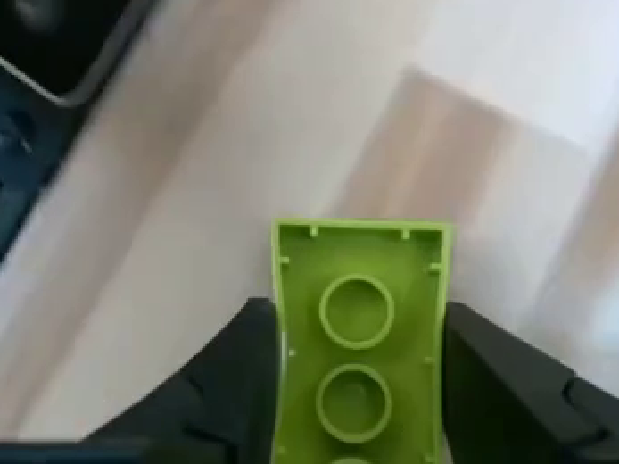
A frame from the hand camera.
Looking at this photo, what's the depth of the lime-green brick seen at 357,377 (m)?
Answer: Around 0.10m
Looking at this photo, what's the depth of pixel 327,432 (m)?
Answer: Around 0.10m
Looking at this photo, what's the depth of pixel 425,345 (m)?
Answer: Around 0.10m
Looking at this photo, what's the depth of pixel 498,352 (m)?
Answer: Around 0.08m
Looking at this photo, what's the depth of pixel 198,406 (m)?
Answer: Around 0.07m
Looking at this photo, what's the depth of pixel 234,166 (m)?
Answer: Around 0.11m
